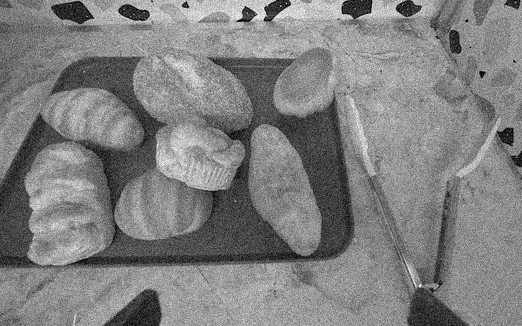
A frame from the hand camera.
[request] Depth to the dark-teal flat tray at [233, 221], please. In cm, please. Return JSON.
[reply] {"estimate_cm": 28.3}
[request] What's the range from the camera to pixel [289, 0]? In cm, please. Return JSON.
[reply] {"estimate_cm": 44.7}
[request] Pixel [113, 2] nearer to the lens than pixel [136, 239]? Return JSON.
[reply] {"estimate": false}
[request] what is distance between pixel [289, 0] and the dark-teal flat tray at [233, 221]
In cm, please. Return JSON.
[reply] {"estimate_cm": 37.8}
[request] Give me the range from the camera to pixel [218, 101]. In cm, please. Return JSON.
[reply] {"estimate_cm": 30.5}
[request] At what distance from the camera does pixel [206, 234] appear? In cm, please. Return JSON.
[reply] {"estimate_cm": 27.9}
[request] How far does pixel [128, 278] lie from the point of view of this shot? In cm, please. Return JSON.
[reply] {"estimate_cm": 26.9}
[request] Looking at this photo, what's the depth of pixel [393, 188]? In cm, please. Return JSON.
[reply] {"estimate_cm": 29.5}
